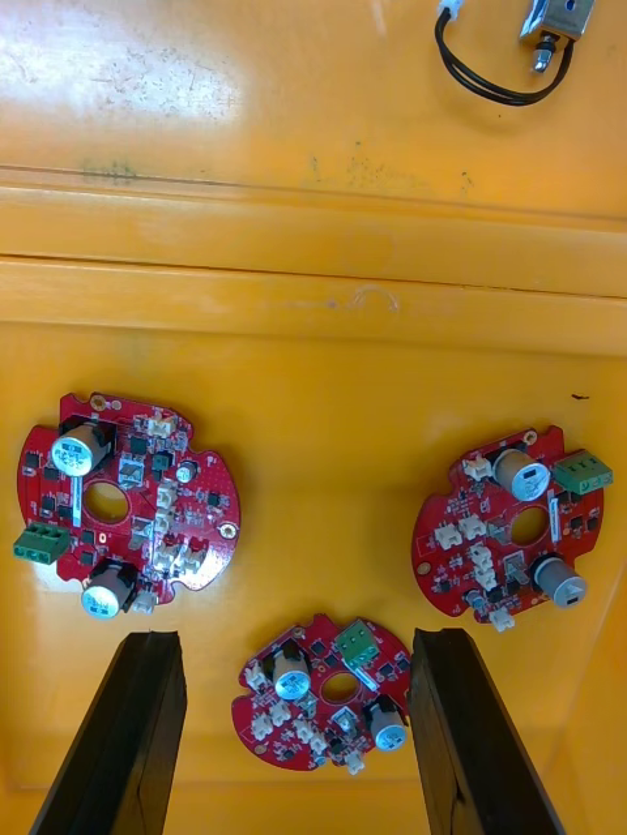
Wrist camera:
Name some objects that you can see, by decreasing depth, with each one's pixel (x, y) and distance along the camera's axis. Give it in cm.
1. red circuit board: [389, 669], 25.0 cm
2. red circuit board: [572, 531], 22.7 cm
3. red circuit board: [150, 449], 19.4 cm

